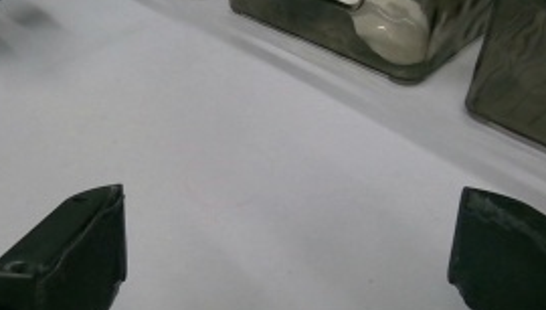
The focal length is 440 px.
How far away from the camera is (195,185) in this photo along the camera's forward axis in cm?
19.1

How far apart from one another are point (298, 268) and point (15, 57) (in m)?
0.251

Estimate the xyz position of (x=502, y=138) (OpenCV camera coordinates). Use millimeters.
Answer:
(99, -7, 197)

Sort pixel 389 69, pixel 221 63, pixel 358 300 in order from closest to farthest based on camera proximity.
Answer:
pixel 358 300 < pixel 389 69 < pixel 221 63

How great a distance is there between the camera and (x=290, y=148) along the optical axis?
0.665 feet

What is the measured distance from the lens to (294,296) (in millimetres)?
149

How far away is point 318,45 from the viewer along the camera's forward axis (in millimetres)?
263

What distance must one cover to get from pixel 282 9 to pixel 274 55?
0.096 feet

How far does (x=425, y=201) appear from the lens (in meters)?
0.176

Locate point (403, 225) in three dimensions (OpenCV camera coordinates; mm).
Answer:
(49, 27, 168)

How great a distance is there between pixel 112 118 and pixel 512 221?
20.0 cm

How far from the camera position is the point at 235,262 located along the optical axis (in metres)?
0.161

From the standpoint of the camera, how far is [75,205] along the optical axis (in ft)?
0.264

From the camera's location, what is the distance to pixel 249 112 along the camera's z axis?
225 millimetres

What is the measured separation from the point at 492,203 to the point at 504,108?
12.4 centimetres

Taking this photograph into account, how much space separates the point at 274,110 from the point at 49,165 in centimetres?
11.4

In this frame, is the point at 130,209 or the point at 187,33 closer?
the point at 130,209

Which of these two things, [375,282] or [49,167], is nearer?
[375,282]

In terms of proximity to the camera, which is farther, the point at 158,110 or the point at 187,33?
the point at 187,33

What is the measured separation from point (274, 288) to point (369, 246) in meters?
0.039

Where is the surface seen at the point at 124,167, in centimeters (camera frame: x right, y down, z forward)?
(-7.0, 0.6, 20.2)

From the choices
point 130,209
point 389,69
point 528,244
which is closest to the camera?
point 528,244

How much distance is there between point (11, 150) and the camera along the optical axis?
0.219 meters
